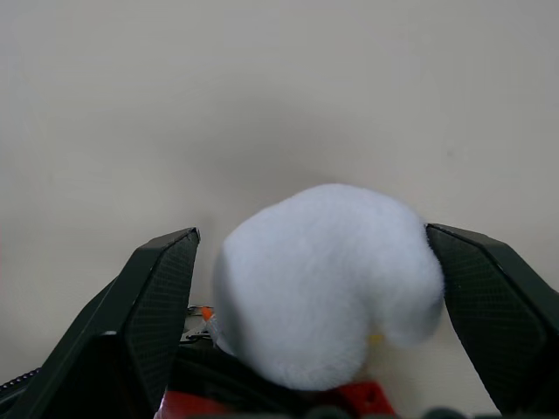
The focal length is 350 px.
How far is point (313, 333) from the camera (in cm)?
8.5
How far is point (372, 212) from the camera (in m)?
0.09
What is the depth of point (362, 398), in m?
0.10
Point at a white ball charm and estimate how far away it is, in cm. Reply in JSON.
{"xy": [327, 280], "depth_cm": 8.7}
